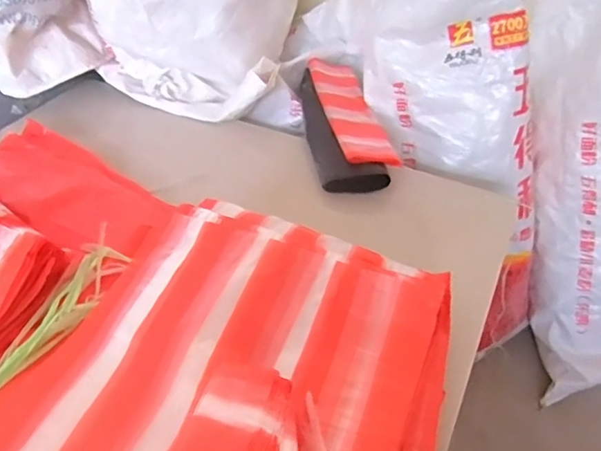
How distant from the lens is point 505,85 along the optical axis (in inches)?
30.90

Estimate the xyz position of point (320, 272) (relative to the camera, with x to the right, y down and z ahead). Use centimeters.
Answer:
(2.0, 4.6, 53.6)

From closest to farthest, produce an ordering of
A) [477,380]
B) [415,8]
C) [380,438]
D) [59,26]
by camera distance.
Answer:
[380,438] → [415,8] → [59,26] → [477,380]

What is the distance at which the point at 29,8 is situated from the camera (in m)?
0.80

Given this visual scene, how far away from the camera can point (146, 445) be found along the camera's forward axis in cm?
44.4

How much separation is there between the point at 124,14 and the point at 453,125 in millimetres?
516

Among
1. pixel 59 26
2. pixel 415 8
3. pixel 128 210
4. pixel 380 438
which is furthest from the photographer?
pixel 59 26

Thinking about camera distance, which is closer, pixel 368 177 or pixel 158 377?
pixel 158 377

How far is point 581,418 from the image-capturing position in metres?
0.99

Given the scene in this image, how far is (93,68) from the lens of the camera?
90.6cm

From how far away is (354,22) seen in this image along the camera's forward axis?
3.082 ft

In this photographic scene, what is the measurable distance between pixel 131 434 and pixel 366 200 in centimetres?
45.3

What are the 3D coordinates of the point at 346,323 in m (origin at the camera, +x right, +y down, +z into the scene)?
(0.043, 0.092, 0.515)

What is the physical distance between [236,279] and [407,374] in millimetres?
180

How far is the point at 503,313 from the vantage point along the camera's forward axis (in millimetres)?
972

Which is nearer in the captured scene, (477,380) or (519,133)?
(519,133)

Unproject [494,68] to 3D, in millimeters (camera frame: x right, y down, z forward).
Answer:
(275, -223, 780)

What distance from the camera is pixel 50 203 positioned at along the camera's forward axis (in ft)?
2.25

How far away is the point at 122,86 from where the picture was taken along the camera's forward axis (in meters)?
0.92

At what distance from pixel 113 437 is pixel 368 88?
24.45 inches

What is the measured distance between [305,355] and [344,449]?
3.51 inches

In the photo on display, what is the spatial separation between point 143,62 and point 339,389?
25.21 inches

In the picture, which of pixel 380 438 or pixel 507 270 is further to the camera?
pixel 507 270
